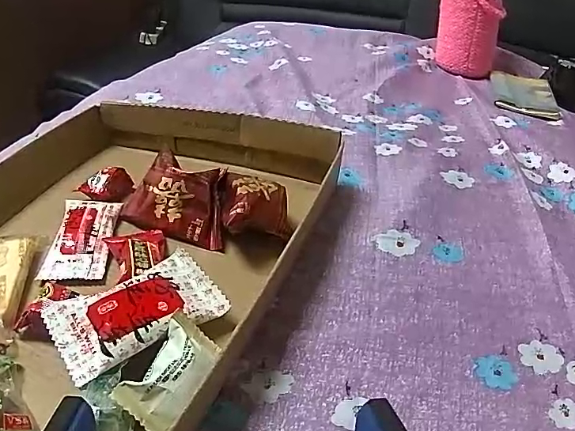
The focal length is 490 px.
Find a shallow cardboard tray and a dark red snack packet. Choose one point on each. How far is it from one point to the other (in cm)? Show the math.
Shallow cardboard tray: at (31, 186), depth ≈ 32.7 cm
Dark red snack packet: at (255, 204), depth ≈ 25.9 cm
Offset across the image ≈ 15.8 cm
Depth offset = 32.7 − 25.9 = 6.8 cm
Straight-line distance = √(offset across the image² + depth offset²) = √(15.8² + 6.8²) = 17.2 cm
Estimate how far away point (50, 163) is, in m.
0.34
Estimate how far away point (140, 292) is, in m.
0.21
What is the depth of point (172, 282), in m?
0.22
